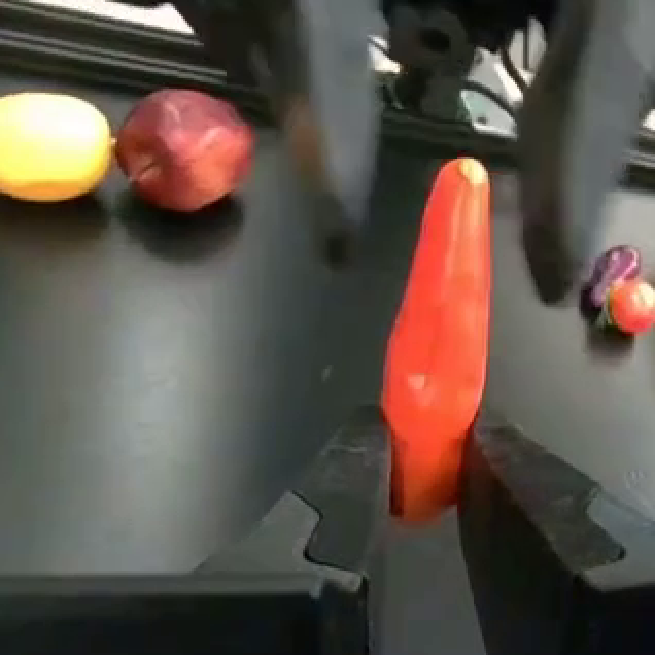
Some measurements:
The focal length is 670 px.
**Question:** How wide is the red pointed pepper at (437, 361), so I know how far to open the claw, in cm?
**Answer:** 1.3 centimeters

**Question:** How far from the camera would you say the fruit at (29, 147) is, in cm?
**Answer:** 33.8 centimeters

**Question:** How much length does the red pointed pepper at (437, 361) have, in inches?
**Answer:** 1.9 inches

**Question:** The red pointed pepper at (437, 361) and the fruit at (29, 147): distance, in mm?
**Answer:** 323 millimeters

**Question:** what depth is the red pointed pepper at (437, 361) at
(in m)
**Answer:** 0.089 meters

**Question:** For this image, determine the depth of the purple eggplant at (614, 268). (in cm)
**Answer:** 43.5 centimeters

